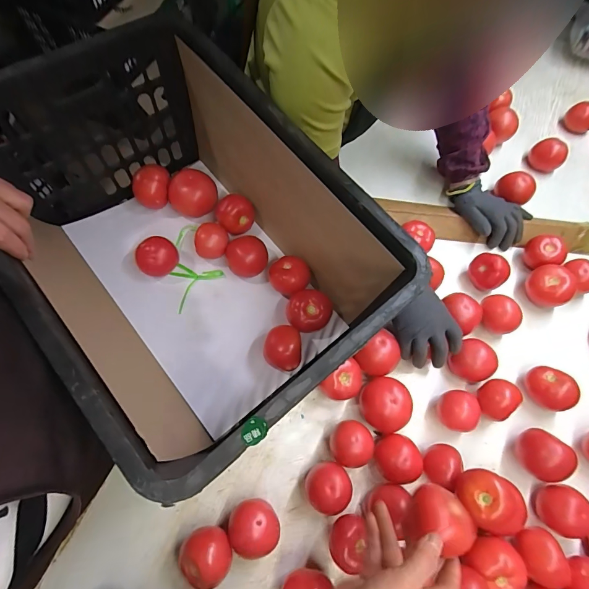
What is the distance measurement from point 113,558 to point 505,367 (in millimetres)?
649

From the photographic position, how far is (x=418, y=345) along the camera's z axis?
522 mm

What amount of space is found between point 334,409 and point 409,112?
45.9cm

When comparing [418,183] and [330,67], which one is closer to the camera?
[330,67]

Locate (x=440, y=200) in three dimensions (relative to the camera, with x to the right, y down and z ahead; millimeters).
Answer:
(302, -195, 712)

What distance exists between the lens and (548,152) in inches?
28.27

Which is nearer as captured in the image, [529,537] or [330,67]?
[330,67]

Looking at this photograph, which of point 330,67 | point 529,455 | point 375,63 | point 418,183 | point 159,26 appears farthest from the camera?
point 418,183

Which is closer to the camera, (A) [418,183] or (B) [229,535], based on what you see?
(B) [229,535]

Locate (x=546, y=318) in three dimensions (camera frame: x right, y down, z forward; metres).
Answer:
(0.451, 0.044, 0.617)

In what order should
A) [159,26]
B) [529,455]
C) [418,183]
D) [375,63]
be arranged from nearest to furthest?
[159,26], [529,455], [375,63], [418,183]

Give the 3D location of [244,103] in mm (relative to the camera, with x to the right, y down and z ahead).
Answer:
(-62, -239, 430)

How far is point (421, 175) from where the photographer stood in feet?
2.435

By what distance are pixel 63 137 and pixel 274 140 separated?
0.295m

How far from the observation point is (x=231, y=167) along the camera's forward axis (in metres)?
0.593

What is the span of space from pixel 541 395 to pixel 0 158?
0.830 meters

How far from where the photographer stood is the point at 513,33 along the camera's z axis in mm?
560

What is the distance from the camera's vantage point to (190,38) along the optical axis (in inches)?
17.66

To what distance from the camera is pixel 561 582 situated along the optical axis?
422 millimetres

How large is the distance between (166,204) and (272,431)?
42.8cm

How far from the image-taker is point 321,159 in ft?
1.310

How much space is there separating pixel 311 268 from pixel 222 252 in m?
0.153

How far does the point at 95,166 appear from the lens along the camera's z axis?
0.543m
